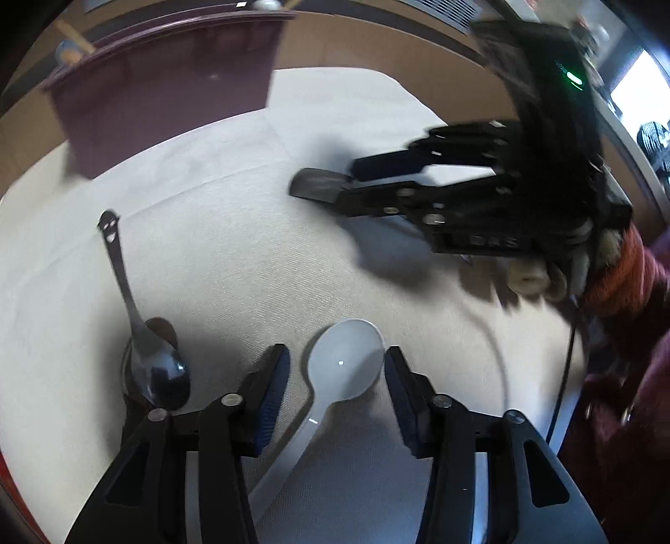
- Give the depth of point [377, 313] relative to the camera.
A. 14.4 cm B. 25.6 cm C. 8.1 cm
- A.
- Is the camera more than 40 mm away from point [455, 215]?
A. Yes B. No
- A.
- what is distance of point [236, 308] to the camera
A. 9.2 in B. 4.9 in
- B.
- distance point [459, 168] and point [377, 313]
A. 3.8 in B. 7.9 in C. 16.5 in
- B.
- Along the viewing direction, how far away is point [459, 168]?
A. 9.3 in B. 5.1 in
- A.
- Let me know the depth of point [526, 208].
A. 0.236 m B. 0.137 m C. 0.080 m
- C.
